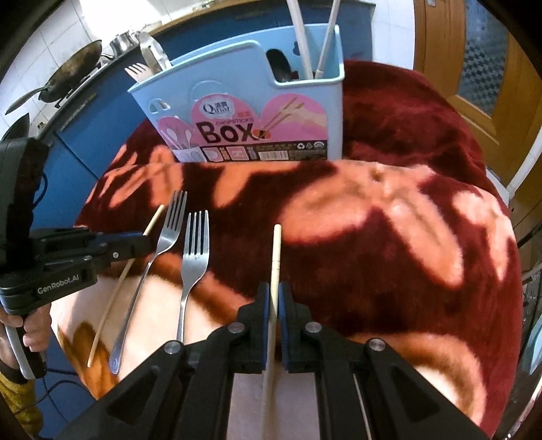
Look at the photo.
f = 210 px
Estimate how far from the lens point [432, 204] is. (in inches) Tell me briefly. From the lens, point [432, 204] is about 4.7 in away.
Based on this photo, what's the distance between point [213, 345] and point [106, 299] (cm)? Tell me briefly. Between point [213, 345] and point [106, 299], the distance is 16.7 cm.
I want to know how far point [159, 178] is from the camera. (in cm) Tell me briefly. The range from the camera to point [159, 178] is 20.3 cm.
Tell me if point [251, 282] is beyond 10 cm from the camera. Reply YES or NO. YES
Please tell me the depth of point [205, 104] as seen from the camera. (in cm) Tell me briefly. The estimated depth of point [205, 104] from the camera is 13.3 cm.
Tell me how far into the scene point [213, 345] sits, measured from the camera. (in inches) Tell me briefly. From where the picture was taken, point [213, 345] is about 2.6 in away.
